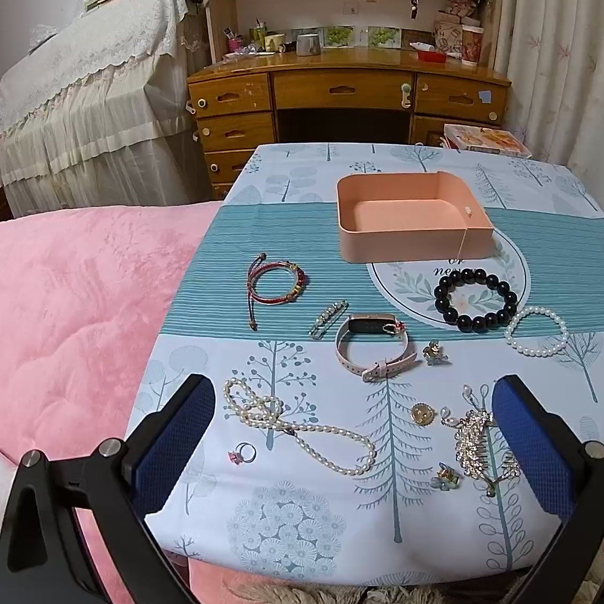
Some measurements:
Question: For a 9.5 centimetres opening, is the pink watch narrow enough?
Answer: yep

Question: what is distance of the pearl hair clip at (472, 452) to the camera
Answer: approx. 22.8 centimetres

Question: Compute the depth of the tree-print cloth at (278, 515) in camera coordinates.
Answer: approx. 20.4 centimetres

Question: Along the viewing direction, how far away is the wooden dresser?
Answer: approx. 102.6 centimetres

